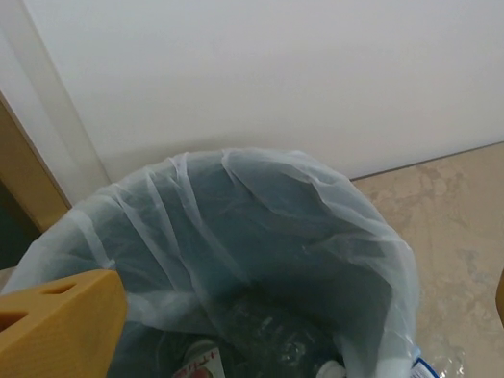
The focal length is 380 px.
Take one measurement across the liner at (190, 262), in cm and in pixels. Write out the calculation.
Physical size ≈ 24.6 cm
Endpoints: (20, 261), (415, 264)
Apparent size = √((415 − 20)² + (264 − 261)²) = 395 px
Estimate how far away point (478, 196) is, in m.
0.638
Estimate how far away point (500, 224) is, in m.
0.593
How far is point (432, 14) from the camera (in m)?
0.518
